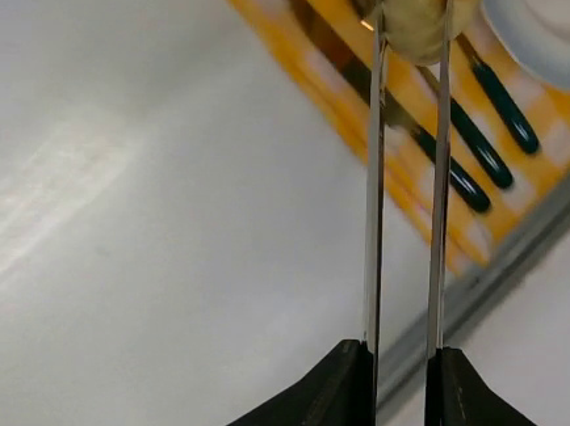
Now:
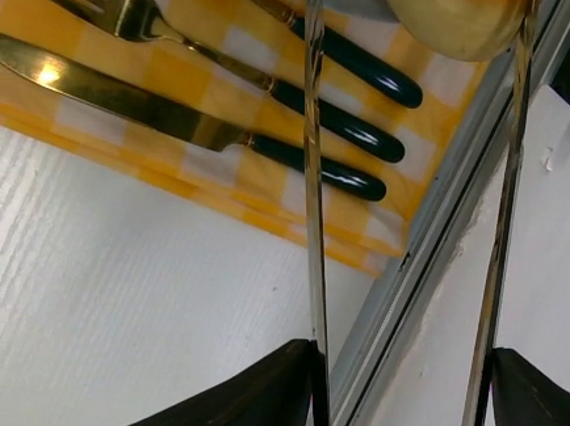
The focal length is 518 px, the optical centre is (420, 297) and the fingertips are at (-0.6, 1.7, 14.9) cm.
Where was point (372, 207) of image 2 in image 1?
[475, 217]
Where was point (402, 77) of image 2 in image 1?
[530, 130]
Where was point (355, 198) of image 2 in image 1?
[465, 204]
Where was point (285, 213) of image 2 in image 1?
[417, 192]
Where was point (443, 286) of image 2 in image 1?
[501, 309]
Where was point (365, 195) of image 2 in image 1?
[473, 205]
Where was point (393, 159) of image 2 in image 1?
[502, 186]
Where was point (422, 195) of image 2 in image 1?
[513, 225]
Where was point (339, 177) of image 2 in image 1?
[461, 181]
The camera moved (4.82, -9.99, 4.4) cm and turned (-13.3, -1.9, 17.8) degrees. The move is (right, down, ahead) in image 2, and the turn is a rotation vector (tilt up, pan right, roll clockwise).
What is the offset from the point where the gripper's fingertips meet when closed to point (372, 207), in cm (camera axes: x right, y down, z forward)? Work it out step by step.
In image 1: (475, 217)
Lens distortion: small
With the camera's turn undone = (475, 217) rotated by (13.3, 1.9, -17.8) degrees = (448, 71)
Shift in y = 71 − 207 = -136 px
Pixels from centre = 71 − 297 = -226 px
Depth = (focal length × move down − pixels from centre × move ahead) ÷ shift = (518 × (-9.99) − (-226) × 4.4) ÷ (-136) = (-5174.82 − (-994.4)) ÷ (-136) = -4180.42 ÷ (-136) = 30.7 cm
Right of the camera = (x − centre x) × depth ÷ focal length = (372 − 420) × 30.7 ÷ 518 = -2.8 cm
Down from the camera = (y − centre y) × depth ÷ focal length = (207 − 297) × 30.7 ÷ 518 = -5.3 cm
From the fingertips = (right, down, depth) − fingertips = (-2.8, -5.3, 30.7) − (-0.6, 1.7, 14.9) = (-2.2, -7.0, 15.8) cm
Would closing now pinch that exact spot? no
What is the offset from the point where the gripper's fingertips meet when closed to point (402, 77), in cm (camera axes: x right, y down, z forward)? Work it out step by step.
In image 1: (530, 130)
Lens distortion: small
With the camera's turn undone = (530, 130) rotated by (13.3, 1.9, -17.8) degrees = (478, -49)
Shift in y = -49 − 77 = -126 px
Pixels from centre = -49 − 297 = -346 px
Depth = (focal length × move down − pixels from centre × move ahead) ÷ shift = (518 × (-9.99) − (-346) × 4.4) ÷ (-126) = (-5174.82 − (-1522.4)) ÷ (-126) = -3652.42 ÷ (-126) = 29.0 cm
Right of the camera = (x − centre x) × depth ÷ focal length = (402 − 420) × 29.0 ÷ 518 = -1.0 cm
Down from the camera = (y − centre y) × depth ÷ focal length = (77 − 297) × 29.0 ÷ 518 = -12.3 cm
From the fingertips = (right, down, depth) − fingertips = (-1.0, -12.3, 29.0) − (-0.6, 1.7, 14.9) = (-0.4, -14.0, 14.1) cm
Would closing now pinch that exact spot? no
